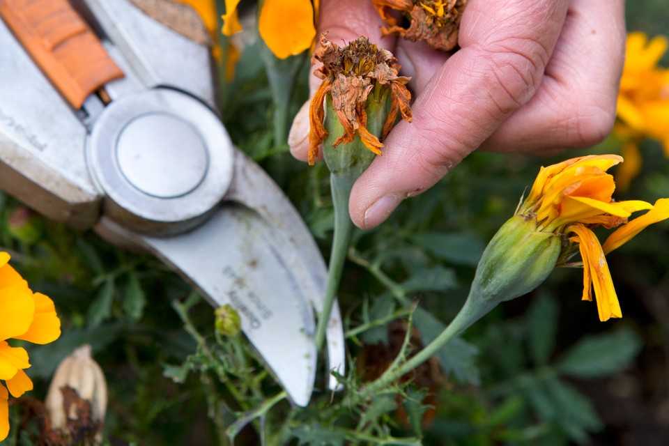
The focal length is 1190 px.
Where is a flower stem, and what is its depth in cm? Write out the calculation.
Location: (338, 247)
Edges: (320, 348), (346, 171)
Span in the image = √((346 − 320)² + (348 − 171)²) = 179 px
Physical span ≈ 3.1 cm
Distance = focal length × physical span / span in the image = 1190 × 3.1 / 179 = 20.6 cm
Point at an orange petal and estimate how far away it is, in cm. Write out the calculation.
Location: (597, 272)
Edges: (580, 224), (612, 317)
Span in the image = √((612 − 580)² + (317 − 224)²) = 98 px
Physical span ≈ 1.5 cm
Distance = focal length × physical span / span in the image = 1190 × 1.5 / 98 = 18.2 cm
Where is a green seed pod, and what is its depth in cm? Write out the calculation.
Location: (511, 265)
Edges: (463, 328), (542, 232)
Span in the image = √((542 − 463)² + (328 − 232)²) = 124 px
Physical span ≈ 2.0 cm
Distance = focal length × physical span / span in the image = 1190 × 2.0 / 124 = 19.2 cm
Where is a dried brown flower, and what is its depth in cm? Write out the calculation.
Location: (355, 91)
Edges: (313, 164), (368, 41)
Span in the image = √((368 − 313)² + (164 − 41)²) = 135 px
Physical span ≈ 2.1 cm
Distance = focal length × physical span / span in the image = 1190 × 2.1 / 135 = 18.5 cm
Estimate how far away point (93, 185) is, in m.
0.22
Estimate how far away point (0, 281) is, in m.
0.20
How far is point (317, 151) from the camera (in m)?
0.20
